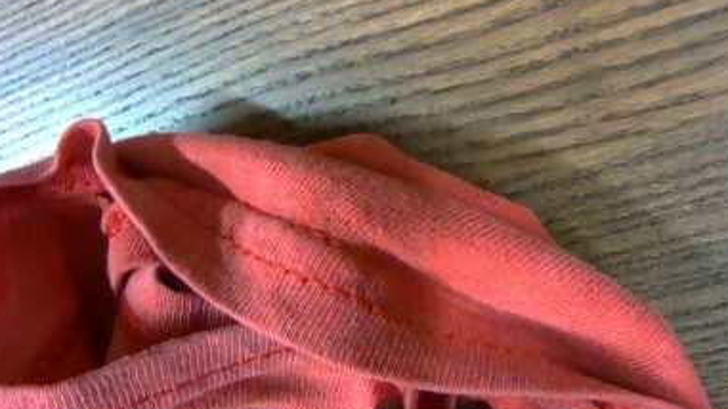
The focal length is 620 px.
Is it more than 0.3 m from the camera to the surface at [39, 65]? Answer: no
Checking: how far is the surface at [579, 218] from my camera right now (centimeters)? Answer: 10.2 cm
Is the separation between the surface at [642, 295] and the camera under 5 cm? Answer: no
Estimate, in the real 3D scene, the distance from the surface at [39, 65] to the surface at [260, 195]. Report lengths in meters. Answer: 0.066 m
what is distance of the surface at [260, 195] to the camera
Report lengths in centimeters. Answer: 10.0 cm
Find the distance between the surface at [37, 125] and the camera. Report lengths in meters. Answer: 0.137 m
